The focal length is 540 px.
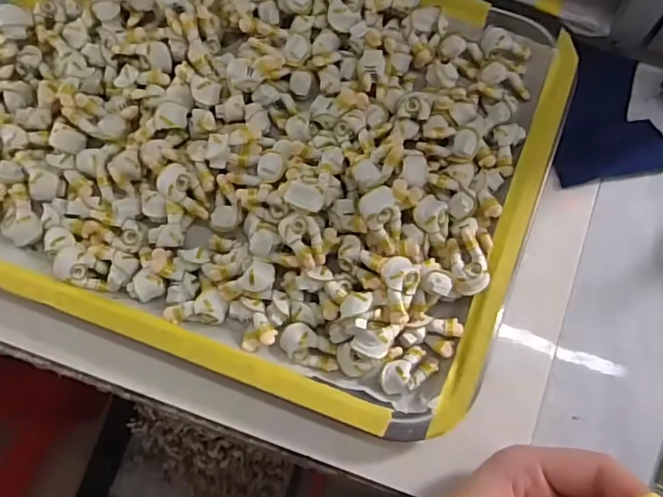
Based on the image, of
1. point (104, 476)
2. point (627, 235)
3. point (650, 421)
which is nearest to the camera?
point (650, 421)

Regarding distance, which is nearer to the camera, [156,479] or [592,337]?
[592,337]

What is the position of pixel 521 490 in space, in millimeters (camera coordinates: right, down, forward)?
(84, 107, 232)

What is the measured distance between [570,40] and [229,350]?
0.858 ft

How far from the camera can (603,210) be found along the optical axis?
0.305 meters

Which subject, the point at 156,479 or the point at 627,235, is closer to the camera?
the point at 627,235

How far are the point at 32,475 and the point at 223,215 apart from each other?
94.2cm

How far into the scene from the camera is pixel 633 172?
30.8cm

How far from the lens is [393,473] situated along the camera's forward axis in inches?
10.91

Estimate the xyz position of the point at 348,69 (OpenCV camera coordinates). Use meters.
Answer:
(0.011, -0.105, 0.322)

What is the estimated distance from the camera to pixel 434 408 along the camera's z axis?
0.869ft

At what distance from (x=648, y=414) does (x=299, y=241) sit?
203mm

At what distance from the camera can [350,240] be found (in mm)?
286

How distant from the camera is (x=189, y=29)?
322 millimetres

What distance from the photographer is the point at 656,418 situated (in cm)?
27.1

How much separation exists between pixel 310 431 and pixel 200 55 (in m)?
0.220

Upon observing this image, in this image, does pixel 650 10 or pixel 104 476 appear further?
pixel 104 476

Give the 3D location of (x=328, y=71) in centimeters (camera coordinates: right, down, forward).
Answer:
(-0.1, -10.3, 32.0)

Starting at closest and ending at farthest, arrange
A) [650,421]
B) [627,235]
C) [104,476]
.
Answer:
1. [650,421]
2. [627,235]
3. [104,476]

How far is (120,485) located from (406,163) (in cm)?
89.7

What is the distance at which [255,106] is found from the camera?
1.044 feet

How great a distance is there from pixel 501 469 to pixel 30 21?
358mm

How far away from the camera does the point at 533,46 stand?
12.64 inches
